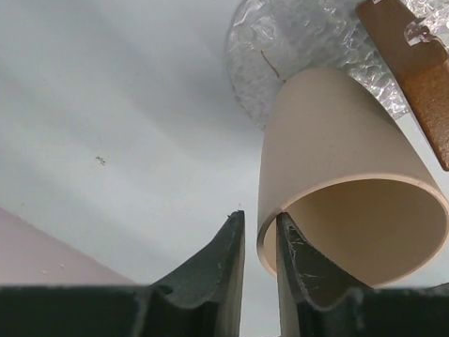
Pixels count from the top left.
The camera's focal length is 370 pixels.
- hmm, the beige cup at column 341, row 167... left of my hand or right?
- Right
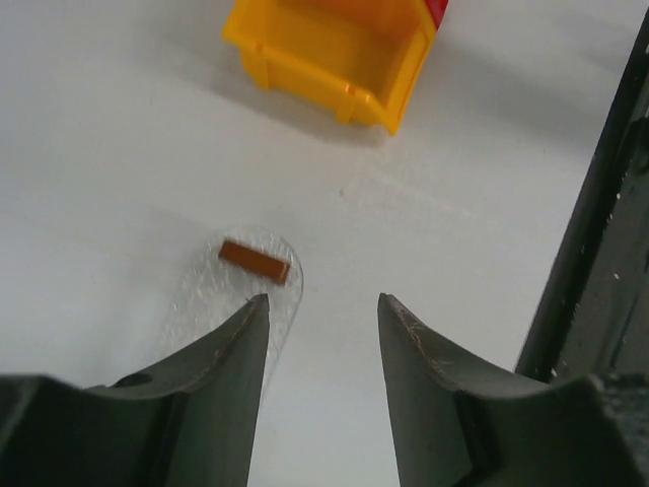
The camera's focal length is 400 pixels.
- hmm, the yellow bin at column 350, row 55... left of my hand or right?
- Right
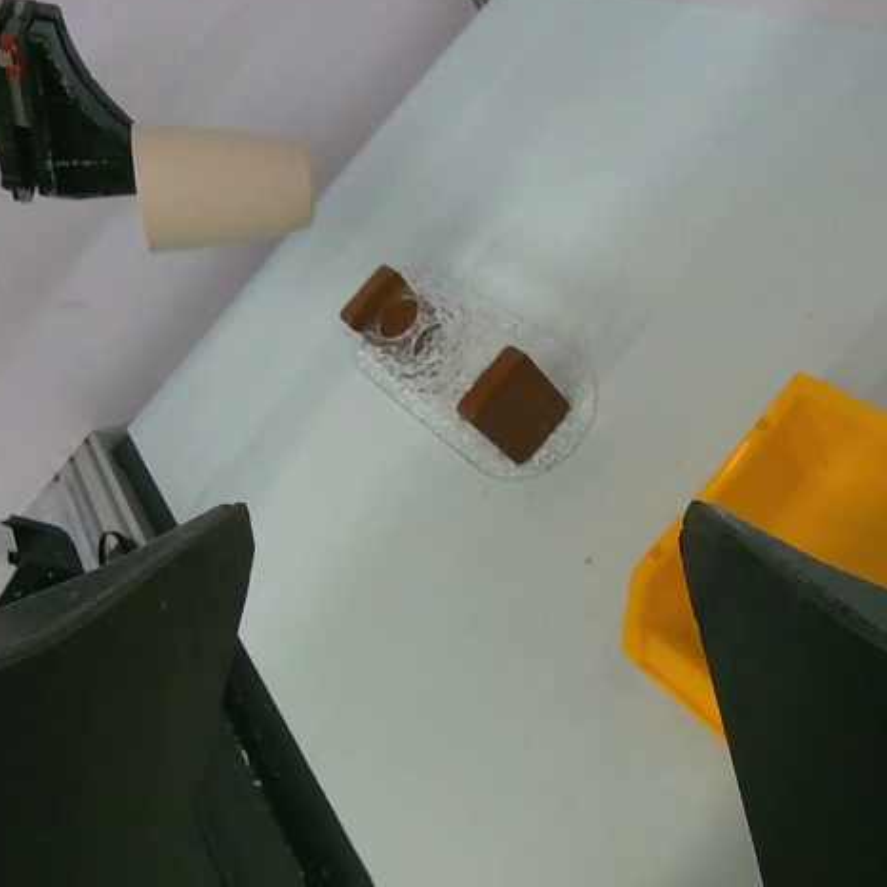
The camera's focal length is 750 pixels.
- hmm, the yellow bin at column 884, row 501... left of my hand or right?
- Right
